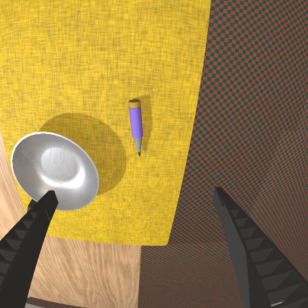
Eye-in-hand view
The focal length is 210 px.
- Report the depth value at the marker at (136, 122). Answer in cm. Number only.
= 32.7
- How far does the bowl at (55, 170) lie from the point of view of this shot, in cm? Number only.
= 38.4
- How far away does the spot at (78, 71) sit from the point where this was shot, in cm? Number only.
= 29.7
- I need to know which is nearer the camera, the spot at (204, 167) or the spot at (153, 273).
= spot at (204, 167)
- Please compute the straight-line distance between the marker at (136, 122) and the bowl at (55, 170). Answer in cm. Number only.
= 19.2
- Estimate the distance from the camera to the spot at (181, 128). Answer in cm. Number only.
= 35.4
